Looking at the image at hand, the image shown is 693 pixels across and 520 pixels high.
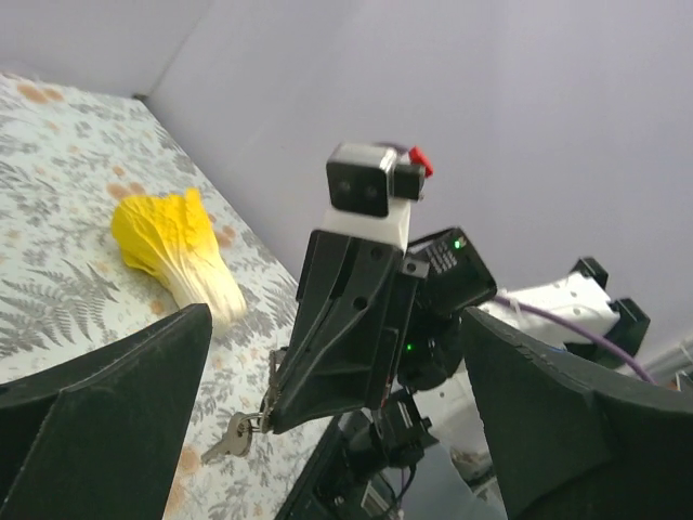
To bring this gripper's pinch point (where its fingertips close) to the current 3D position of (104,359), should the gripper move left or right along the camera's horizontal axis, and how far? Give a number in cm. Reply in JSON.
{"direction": "left", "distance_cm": 5.0}

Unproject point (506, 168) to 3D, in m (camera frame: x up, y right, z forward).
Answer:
(0.164, 0.289, 0.727)

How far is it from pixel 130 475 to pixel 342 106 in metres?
0.78

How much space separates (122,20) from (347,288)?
73.5 centimetres

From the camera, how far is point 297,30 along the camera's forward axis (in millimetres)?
787

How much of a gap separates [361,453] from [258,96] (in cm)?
67.0

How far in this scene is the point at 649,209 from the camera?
67.6cm

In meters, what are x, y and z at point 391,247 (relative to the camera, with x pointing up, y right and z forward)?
(0.010, 0.031, 0.251)

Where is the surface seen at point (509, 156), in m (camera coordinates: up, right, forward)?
(0.183, 0.292, 0.721)

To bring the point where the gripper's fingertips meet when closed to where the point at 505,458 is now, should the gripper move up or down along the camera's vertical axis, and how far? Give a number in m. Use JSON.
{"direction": "down", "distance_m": 0.032}

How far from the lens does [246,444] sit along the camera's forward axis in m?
0.19

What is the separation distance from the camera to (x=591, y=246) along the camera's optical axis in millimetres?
713

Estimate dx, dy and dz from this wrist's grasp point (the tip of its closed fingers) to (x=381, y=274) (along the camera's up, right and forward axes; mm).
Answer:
(12, 26, 95)

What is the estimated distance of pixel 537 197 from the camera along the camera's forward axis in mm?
722

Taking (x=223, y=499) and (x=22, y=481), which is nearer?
(x=22, y=481)

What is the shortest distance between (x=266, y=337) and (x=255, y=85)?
49.8cm

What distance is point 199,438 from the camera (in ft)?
1.53

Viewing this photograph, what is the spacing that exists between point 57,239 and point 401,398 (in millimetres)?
466

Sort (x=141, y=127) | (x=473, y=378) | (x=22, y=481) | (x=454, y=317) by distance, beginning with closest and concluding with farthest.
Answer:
(x=22, y=481) → (x=473, y=378) → (x=454, y=317) → (x=141, y=127)

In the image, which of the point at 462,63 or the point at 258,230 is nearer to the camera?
the point at 462,63

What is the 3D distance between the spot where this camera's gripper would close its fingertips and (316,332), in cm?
8.0

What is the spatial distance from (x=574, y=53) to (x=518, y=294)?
466mm

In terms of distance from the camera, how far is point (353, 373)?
0.815ft

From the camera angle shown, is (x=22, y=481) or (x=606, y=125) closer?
(x=22, y=481)

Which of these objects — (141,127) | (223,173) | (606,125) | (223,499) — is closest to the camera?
(223,499)

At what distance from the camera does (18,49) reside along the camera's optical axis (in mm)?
623

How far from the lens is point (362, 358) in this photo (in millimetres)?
251
